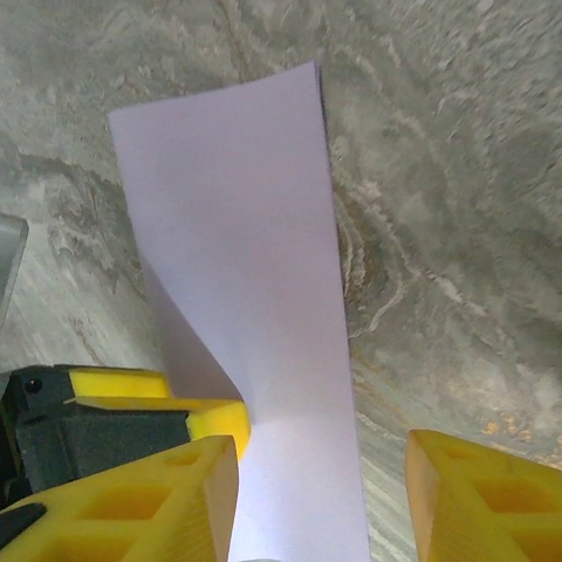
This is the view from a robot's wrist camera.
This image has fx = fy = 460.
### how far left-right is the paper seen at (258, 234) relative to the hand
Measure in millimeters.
21 millimeters to the left to line up with the paper seen at (258, 234).

